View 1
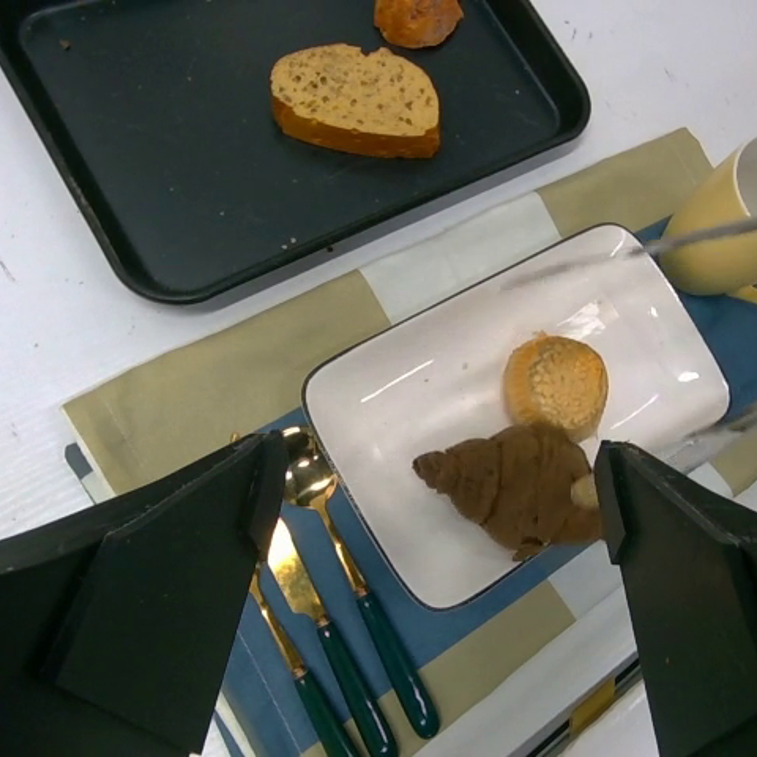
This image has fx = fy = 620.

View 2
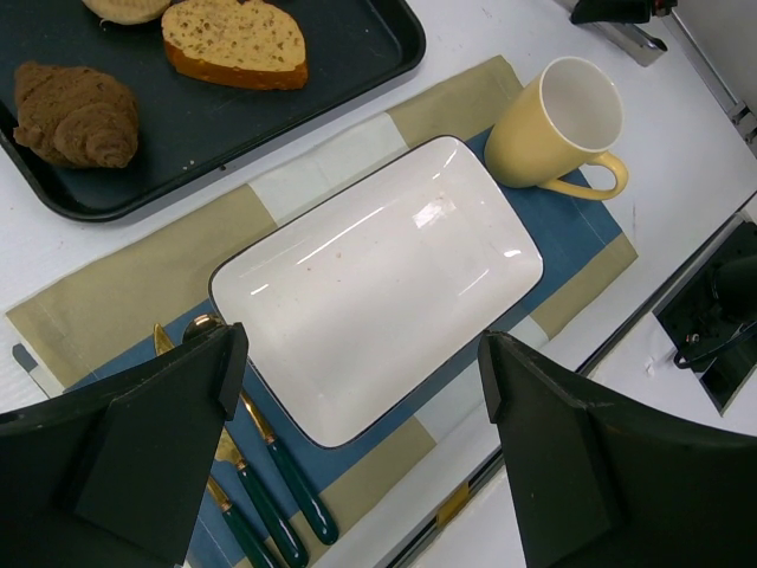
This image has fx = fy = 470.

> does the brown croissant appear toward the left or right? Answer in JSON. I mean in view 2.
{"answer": "left"}
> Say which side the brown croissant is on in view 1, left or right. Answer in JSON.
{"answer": "right"}
